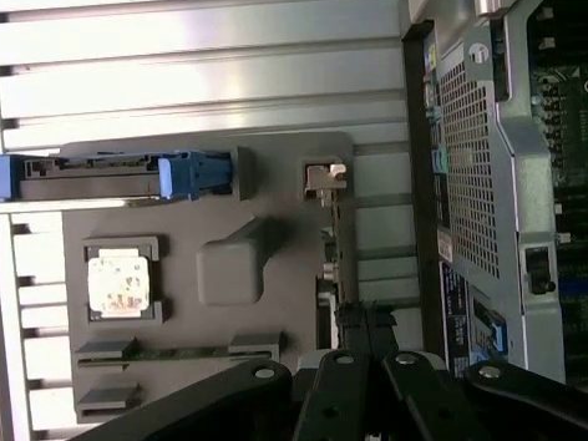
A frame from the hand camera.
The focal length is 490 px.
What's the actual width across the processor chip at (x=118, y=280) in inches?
1.7in.

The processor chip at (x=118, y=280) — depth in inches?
13.9in.

